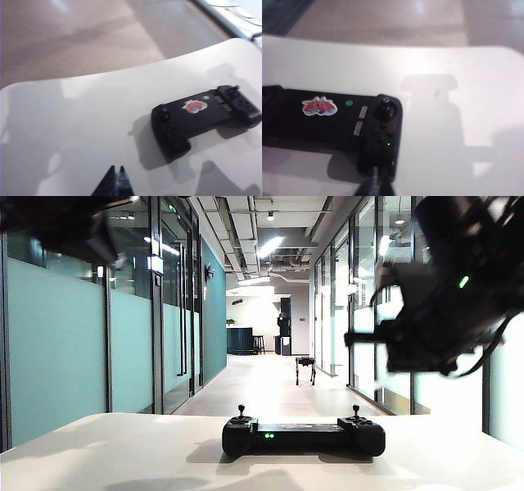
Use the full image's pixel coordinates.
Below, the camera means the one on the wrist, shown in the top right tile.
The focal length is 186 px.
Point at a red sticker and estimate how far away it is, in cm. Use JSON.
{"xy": [319, 107], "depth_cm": 24.7}
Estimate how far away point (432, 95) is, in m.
0.290
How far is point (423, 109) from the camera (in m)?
0.274
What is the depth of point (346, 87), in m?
0.303
